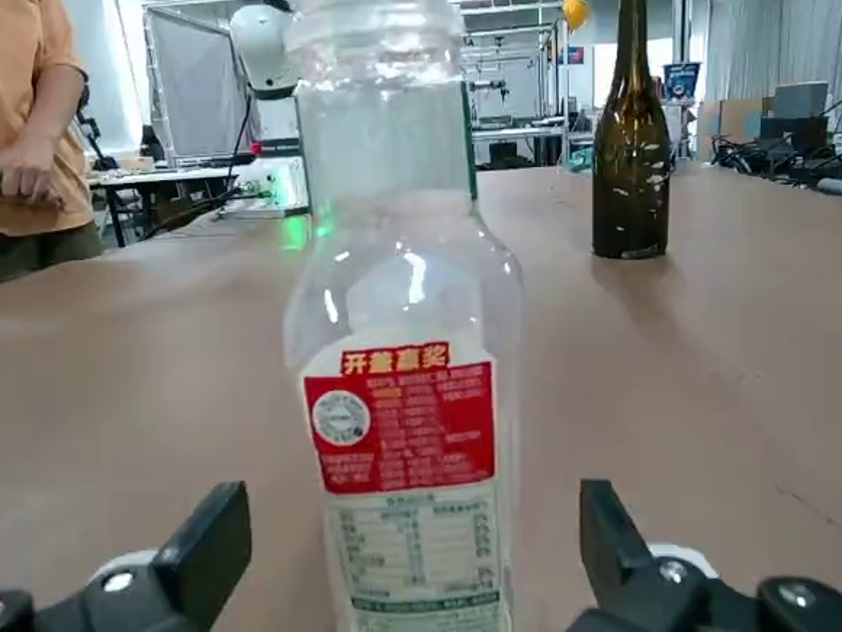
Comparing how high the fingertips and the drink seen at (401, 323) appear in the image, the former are lower.
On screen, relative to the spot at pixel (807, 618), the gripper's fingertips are higher.
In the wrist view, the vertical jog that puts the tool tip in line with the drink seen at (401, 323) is 51 millimeters up.
